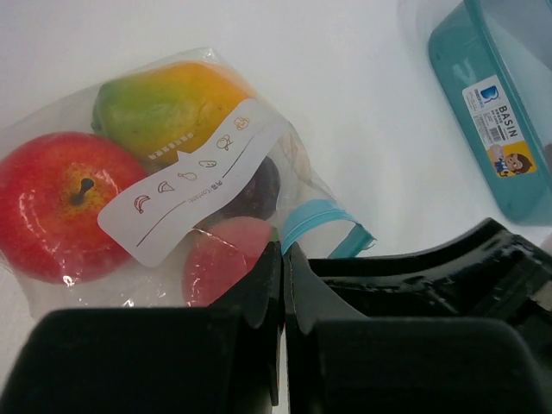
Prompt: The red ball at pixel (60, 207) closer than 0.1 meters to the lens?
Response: No.

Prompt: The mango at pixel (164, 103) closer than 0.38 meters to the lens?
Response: Yes.

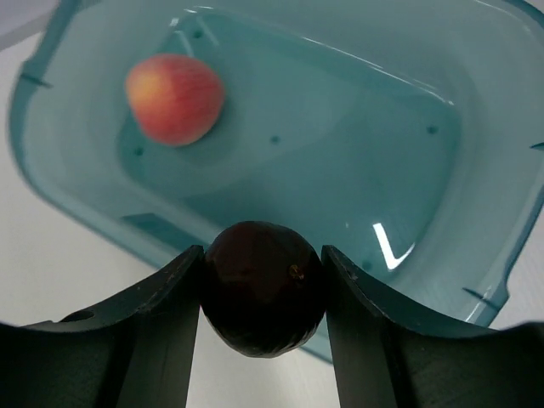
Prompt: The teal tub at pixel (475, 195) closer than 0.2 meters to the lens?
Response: No.

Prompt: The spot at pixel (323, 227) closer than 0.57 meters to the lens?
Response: Yes.

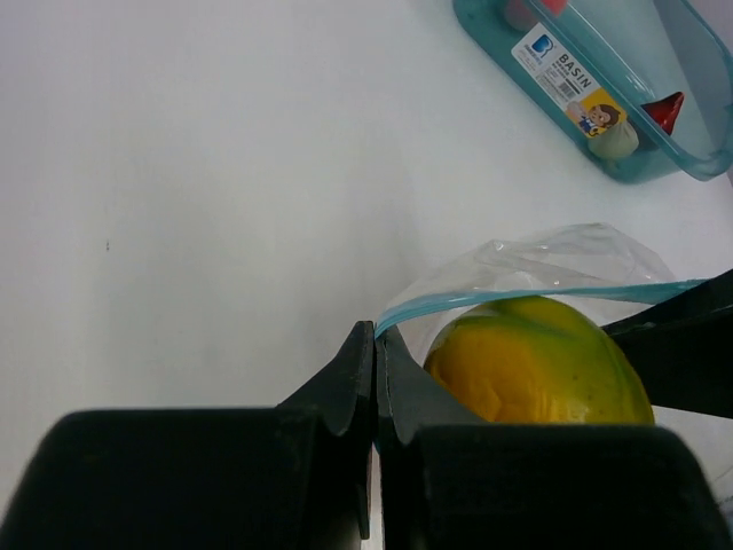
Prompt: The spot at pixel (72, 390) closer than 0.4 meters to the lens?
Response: Yes.

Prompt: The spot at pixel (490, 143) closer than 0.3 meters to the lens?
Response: No.

